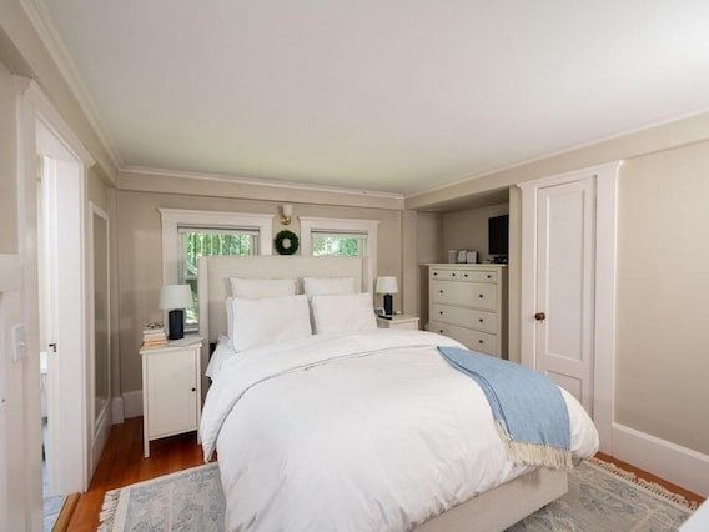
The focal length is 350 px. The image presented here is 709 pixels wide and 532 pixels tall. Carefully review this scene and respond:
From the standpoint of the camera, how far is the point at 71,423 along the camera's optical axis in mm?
2022

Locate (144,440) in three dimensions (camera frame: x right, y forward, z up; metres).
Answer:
(-1.61, 2.58, -1.33)

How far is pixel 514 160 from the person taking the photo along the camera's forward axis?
3.15 meters

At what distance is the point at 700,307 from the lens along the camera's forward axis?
2293mm

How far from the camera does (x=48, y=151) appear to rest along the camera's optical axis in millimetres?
1814

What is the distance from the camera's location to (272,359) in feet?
6.87

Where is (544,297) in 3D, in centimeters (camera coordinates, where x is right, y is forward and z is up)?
(162, 307, -27)

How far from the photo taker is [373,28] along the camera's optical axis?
1354 mm

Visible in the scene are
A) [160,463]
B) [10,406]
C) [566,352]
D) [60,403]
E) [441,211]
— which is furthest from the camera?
[441,211]

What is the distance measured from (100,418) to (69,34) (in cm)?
259

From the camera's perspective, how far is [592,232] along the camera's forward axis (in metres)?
2.76

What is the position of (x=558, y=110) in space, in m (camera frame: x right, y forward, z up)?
(1.22, 2.16, 0.93)

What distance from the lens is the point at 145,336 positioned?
103 inches

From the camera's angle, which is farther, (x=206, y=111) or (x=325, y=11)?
(x=206, y=111)

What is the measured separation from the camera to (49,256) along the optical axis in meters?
2.01

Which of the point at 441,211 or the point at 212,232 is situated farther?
the point at 441,211

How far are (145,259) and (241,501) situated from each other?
2647 mm

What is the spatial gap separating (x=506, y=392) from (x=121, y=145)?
308 cm

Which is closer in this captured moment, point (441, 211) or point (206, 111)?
point (206, 111)

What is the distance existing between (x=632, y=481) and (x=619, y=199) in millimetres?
1902

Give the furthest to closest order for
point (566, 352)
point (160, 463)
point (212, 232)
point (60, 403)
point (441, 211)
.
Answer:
point (441, 211)
point (212, 232)
point (566, 352)
point (160, 463)
point (60, 403)

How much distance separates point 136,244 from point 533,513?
12.1ft

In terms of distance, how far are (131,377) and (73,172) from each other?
2.07 metres
